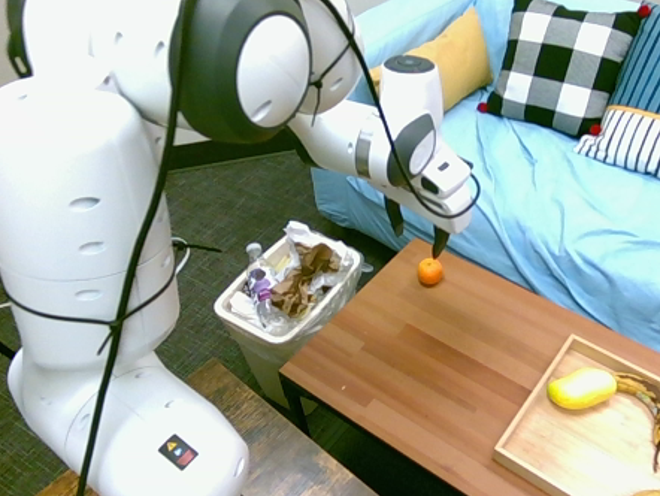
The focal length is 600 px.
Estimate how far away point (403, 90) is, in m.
0.780
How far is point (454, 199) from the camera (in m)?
0.899
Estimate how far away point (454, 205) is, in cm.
90.0
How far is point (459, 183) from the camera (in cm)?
88.8
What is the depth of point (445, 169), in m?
0.888
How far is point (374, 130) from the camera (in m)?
0.772
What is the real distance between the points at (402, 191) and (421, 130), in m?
0.205
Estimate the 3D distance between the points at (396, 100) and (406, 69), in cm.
4.8
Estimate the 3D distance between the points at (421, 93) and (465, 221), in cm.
22.8
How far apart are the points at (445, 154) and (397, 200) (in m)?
0.156
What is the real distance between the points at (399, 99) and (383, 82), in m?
0.046
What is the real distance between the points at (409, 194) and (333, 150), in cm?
20.7
